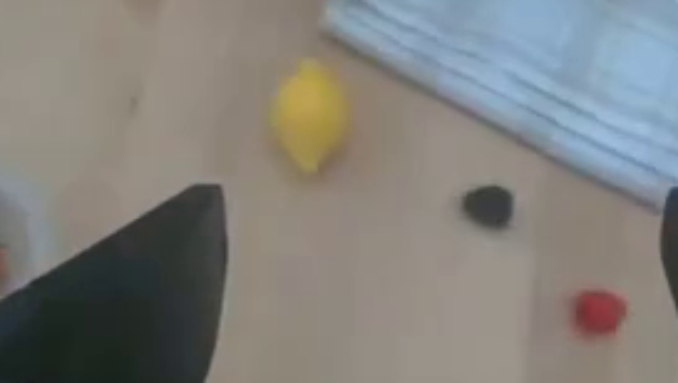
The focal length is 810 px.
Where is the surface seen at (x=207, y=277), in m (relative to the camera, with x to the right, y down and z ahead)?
(-0.017, 0.011, 0.105)

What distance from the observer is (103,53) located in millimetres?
480

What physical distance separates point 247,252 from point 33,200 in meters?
0.12

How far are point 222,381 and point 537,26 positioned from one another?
26.4cm

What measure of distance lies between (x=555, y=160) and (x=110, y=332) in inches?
16.13

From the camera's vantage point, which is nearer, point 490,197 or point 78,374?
point 78,374

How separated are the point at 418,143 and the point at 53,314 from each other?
39.9 cm

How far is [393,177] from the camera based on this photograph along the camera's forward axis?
0.46 m

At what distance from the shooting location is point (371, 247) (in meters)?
0.45

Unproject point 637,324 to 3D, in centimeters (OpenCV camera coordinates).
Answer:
(15.9, 7.0, 43.6)

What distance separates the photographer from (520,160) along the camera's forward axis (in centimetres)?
45.9

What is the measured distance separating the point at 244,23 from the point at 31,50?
0.13 metres

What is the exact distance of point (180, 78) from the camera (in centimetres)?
47.6

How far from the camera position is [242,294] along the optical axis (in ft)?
1.46

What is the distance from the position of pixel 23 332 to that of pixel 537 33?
427mm

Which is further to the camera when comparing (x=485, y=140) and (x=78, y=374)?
(x=485, y=140)

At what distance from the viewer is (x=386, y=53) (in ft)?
1.52

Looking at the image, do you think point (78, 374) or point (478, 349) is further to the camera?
point (478, 349)

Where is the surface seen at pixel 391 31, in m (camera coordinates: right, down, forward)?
(0.031, -0.093, 0.461)

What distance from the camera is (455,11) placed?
1.517 ft

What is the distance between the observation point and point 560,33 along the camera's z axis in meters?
0.46
